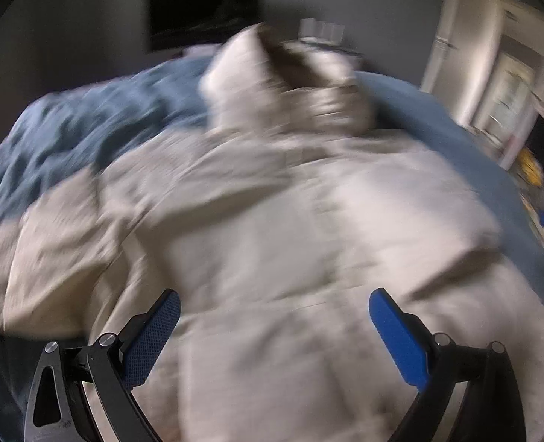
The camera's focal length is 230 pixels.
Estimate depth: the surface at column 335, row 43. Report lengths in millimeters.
I'd estimate 1280 millimeters.
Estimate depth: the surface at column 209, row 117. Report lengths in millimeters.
I'd estimate 386 millimeters.
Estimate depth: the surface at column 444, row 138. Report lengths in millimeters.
I'd estimate 420 millimeters.
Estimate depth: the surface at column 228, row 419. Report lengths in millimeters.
I'd estimate 103 millimeters.
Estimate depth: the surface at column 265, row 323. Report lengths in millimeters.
I'd estimate 170 millimeters.
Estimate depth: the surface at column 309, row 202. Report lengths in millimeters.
I'd estimate 273 millimeters.
